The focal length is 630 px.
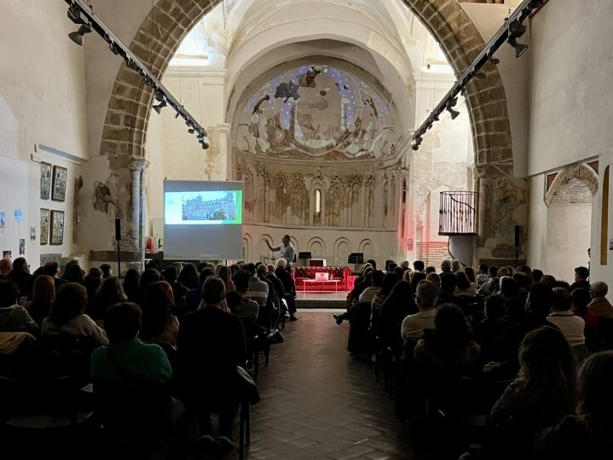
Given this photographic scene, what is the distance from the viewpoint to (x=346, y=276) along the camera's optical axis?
20272 mm

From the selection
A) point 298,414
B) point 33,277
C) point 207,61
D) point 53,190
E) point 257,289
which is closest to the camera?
point 298,414

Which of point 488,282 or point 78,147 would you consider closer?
point 488,282

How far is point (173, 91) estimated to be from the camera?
20623 millimetres

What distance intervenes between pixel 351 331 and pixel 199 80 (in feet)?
45.2

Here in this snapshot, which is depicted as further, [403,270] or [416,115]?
[416,115]

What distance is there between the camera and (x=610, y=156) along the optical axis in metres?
9.26

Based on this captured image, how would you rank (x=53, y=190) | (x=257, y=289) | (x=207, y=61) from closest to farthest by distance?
(x=257, y=289) < (x=53, y=190) < (x=207, y=61)

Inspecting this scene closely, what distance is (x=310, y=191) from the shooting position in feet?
92.2

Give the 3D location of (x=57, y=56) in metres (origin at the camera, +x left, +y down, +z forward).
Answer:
(4.65, -3.23, 12.31)

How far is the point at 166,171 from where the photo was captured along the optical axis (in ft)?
67.5

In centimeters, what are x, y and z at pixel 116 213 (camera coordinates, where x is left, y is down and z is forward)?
(405, -34, 1378)

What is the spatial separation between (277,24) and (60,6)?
34.5ft

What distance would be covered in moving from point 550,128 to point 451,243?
3.78m

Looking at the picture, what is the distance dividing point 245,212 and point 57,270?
18.1m

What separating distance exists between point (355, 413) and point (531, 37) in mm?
10700

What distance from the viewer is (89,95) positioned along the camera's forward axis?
547 inches

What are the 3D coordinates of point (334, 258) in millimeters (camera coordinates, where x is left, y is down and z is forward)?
(-1242, 1237, 27649)

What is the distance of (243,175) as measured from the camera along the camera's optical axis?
85.9 feet

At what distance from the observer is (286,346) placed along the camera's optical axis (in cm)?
942

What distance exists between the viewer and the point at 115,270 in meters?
13.8

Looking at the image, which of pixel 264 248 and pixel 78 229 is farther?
pixel 264 248

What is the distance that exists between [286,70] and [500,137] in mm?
14317
